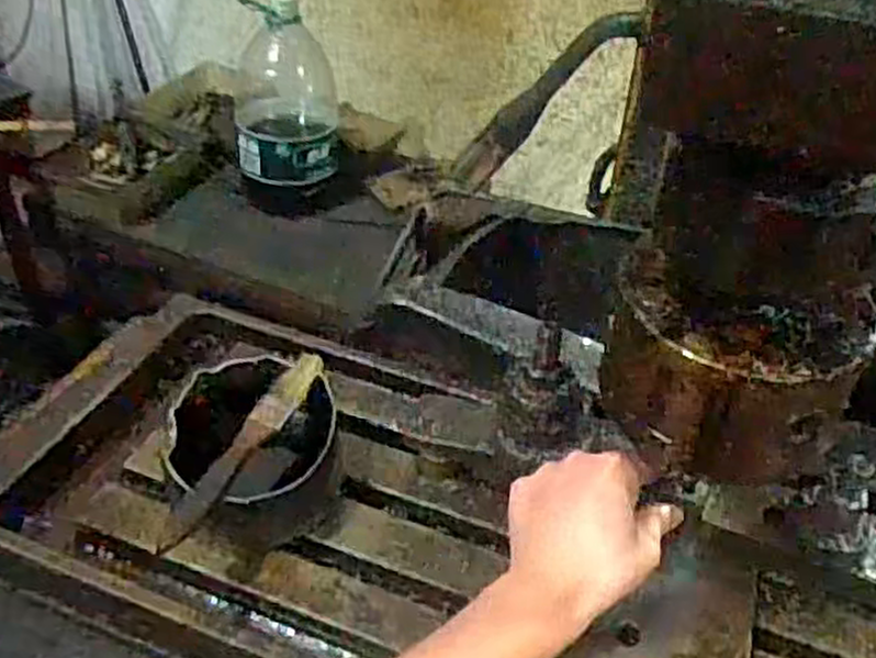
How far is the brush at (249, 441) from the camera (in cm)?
50.3
